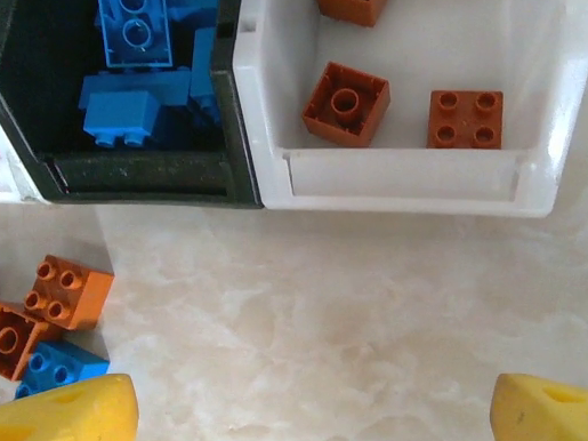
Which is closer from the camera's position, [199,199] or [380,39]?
[199,199]

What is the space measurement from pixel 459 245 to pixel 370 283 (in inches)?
1.79

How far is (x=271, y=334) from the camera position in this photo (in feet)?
0.724

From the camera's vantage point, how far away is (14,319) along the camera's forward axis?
0.790 ft

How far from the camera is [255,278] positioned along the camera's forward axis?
23.0 cm

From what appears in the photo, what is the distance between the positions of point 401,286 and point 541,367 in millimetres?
68

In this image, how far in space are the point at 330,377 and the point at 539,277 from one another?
10.5 centimetres

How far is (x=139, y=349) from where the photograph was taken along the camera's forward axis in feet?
0.779

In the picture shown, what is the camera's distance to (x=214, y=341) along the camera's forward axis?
8.96 inches

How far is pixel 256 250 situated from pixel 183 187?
0.049 meters

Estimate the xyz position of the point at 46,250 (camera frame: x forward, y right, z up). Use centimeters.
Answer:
(26.8, -14.6, -1.8)

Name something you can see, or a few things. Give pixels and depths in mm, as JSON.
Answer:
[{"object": "pale marbled tabletop", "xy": [345, 314], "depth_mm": 213}]

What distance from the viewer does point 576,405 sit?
2.89 inches

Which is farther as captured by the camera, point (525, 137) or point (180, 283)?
point (180, 283)

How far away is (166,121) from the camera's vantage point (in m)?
0.227

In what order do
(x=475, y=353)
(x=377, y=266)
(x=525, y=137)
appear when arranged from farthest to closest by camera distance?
(x=377, y=266), (x=475, y=353), (x=525, y=137)

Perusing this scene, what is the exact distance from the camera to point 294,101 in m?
0.210

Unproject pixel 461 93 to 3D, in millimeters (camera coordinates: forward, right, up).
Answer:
(201, 76, 58)
